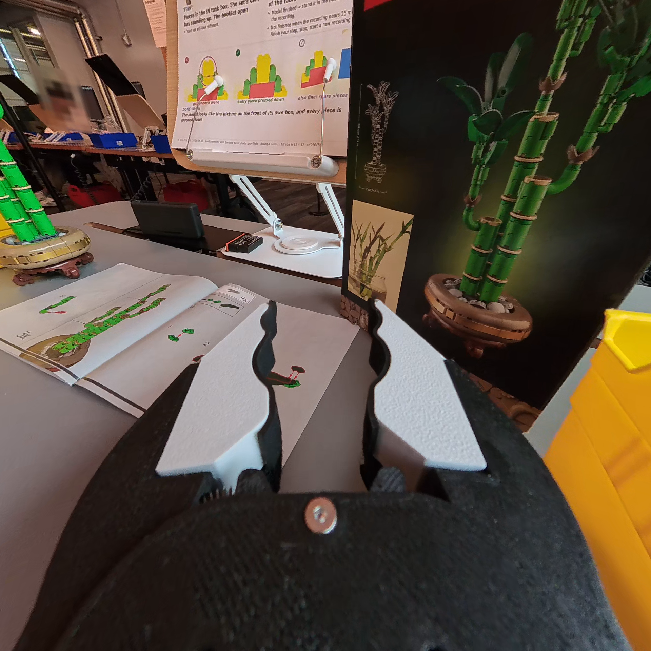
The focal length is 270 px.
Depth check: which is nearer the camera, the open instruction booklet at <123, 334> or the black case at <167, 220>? The open instruction booklet, it seems.
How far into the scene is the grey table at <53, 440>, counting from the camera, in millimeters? Approximately 184 millimeters.
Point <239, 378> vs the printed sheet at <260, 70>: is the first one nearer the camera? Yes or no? yes
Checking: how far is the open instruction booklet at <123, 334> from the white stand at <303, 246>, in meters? That's roughly 0.271 meters.
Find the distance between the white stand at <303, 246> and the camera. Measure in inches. I'd estimate 17.2 inches.
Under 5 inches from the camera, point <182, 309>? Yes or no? no
